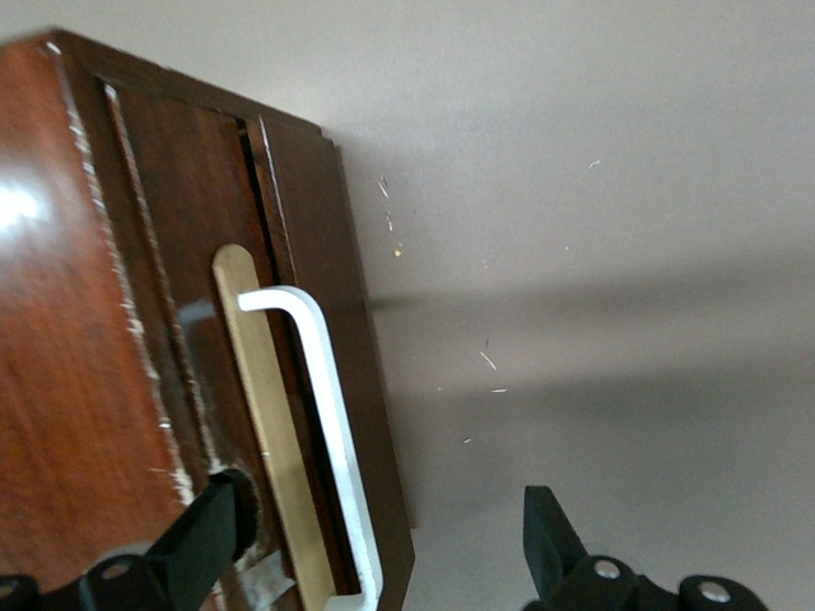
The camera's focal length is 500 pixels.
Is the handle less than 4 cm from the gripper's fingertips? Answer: No.
